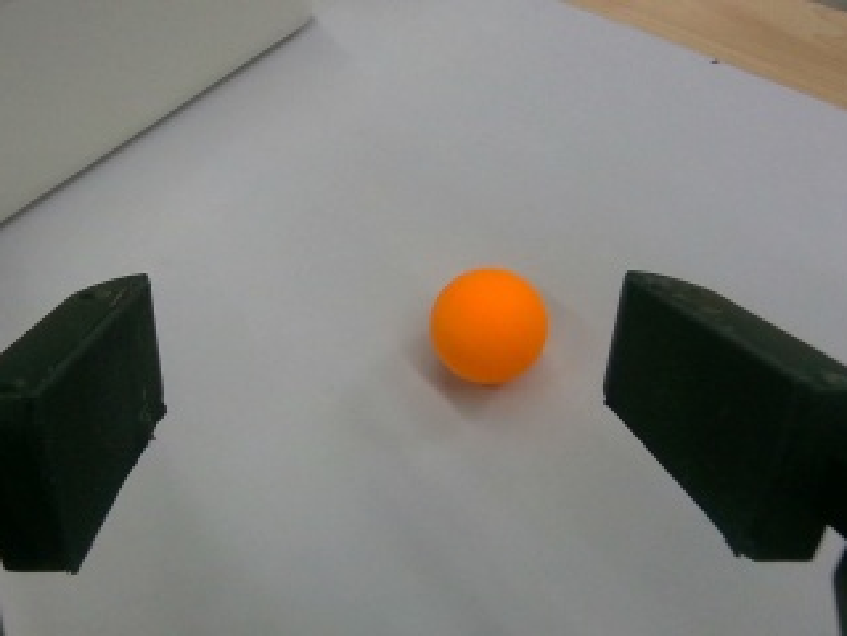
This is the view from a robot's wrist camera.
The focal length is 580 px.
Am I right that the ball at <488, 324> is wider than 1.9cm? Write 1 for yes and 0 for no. 1
